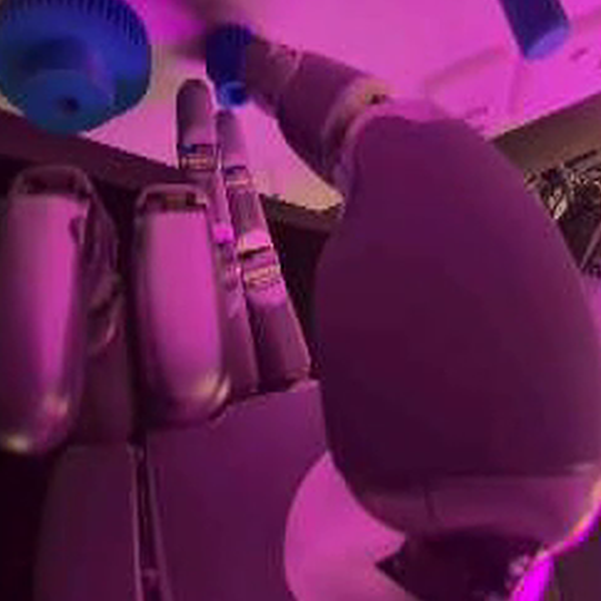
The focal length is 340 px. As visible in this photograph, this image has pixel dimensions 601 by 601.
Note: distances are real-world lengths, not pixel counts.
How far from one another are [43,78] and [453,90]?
0.20m

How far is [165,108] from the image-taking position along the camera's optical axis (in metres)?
0.14

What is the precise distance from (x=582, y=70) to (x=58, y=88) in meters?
0.32

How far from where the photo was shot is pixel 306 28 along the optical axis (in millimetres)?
106

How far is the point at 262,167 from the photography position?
0.23m

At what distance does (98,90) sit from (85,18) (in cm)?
2.1

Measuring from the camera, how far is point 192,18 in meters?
0.09

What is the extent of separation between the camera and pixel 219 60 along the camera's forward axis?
0.10 metres

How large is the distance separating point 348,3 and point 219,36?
48 mm

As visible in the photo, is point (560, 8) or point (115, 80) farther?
point (115, 80)

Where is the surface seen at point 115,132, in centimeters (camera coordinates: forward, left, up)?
(14.7, 9.7, 6.4)

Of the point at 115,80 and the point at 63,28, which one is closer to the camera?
the point at 63,28

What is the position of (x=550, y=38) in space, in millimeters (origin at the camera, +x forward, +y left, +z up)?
(61, -67, 51)

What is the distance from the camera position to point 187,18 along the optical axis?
9.3cm

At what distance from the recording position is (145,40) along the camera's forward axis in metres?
0.09

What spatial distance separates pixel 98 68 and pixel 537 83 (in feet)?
0.88

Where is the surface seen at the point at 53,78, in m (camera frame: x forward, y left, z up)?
(0.078, 0.079, 0.050)

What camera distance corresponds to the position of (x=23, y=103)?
0.08 metres

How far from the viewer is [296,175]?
256mm

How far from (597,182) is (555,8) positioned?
1477 mm
